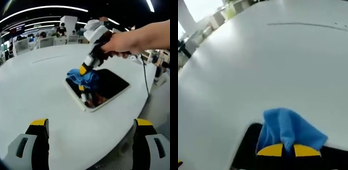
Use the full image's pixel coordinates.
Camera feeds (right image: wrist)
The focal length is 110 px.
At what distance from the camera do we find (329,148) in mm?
96

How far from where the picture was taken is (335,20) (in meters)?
0.264

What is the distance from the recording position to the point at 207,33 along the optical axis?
11.915ft

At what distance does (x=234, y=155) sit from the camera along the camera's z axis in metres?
0.136

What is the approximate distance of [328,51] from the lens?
19.1cm

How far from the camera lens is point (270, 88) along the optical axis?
0.608 feet

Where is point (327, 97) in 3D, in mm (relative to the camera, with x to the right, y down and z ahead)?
(97, 17, 140)

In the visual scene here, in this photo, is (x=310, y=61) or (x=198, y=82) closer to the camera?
(x=310, y=61)

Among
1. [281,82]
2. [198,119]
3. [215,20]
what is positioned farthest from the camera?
[215,20]

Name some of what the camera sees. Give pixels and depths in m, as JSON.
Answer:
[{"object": "blue cloth", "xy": [290, 128], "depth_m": 0.109}, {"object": "white table", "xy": [308, 59], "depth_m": 0.195}]

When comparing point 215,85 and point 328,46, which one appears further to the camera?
point 215,85

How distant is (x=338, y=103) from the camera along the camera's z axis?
128 mm

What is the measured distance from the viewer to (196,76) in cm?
33.0

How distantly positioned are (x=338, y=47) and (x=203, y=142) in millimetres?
354

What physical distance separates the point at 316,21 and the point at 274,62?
231mm

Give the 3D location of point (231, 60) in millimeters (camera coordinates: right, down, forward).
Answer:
(-89, -68, 286)

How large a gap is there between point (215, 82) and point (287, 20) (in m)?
0.312

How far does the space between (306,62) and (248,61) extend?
0.134 m
